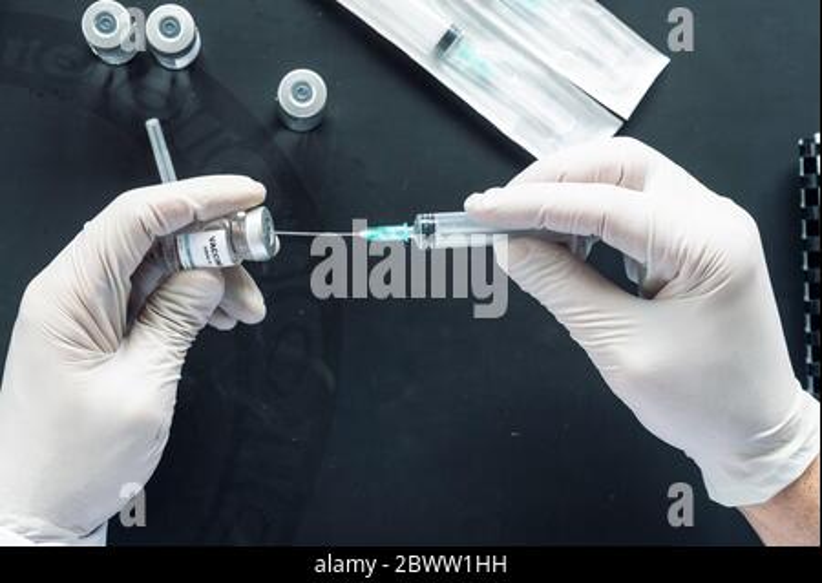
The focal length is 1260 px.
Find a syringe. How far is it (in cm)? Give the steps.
Position in the image: (459, 233)
Endpoints: (357, 233), (590, 240)
Size in the image = √((590 - 357)² + (240 - 233)²) = 233 px
Actual size ≈ 9.3 cm
Distance = focal length · actual size / size in the image = 1260 · 9.3 / 233 = 50.3 cm
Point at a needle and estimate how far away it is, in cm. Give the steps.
Position in the image: (313, 234)
Endpoints: (278, 233), (355, 234)
Size in the image = √((355 - 278)² + (234 - 233)²) = 77 px
Actual size ≈ 3.2 cm
Distance = focal length · actual size / size in the image = 1260 · 3.2 / 77 = 52.4 cm
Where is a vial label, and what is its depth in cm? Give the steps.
Position in the image: (205, 249)
Endpoints: (178, 247), (231, 251)
Size in the image = √((231 - 178)² + (251 - 247)²) = 53 px
Actual size ≈ 2.0 cm
Distance = focal length · actual size / size in the image = 1260 · 2.0 / 53 = 47.5 cm
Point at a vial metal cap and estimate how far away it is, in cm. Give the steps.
Position in the image: (302, 99)
Endpoints: (300, 130), (305, 70)
Size in the image = √((305 - 300)² + (130 - 70)²) = 60 px
Actual size ≈ 2.5 cm
Distance = focal length · actual size / size in the image = 1260 · 2.5 / 60 = 52.5 cm
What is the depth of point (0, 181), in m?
0.53
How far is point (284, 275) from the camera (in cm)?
53.5
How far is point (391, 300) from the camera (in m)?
0.54
